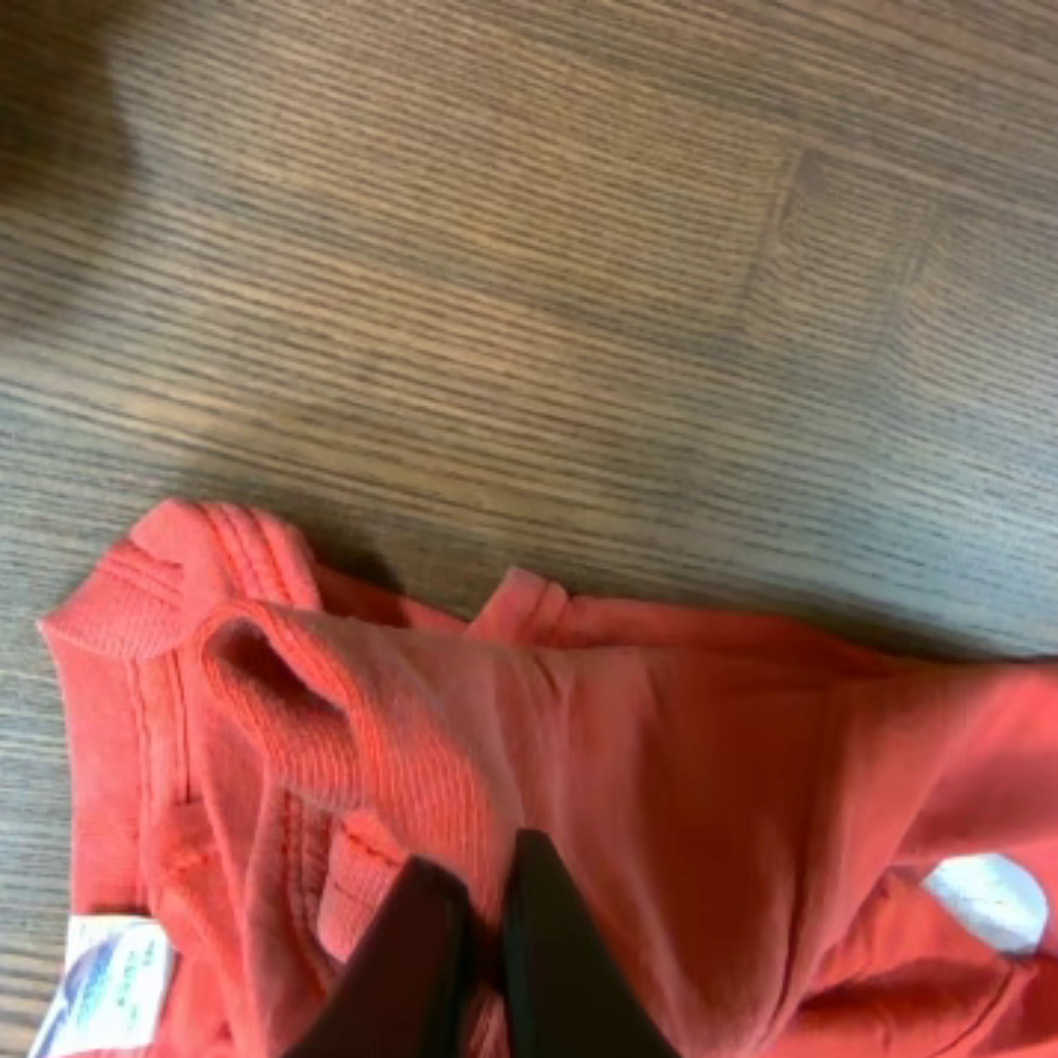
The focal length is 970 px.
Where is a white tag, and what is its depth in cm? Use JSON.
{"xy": [120, 952], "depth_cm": 21.1}
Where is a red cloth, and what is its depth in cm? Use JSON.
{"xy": [766, 774], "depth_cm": 22.1}
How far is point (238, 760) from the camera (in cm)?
19.8
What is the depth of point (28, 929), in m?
0.218
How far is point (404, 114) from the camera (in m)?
0.193
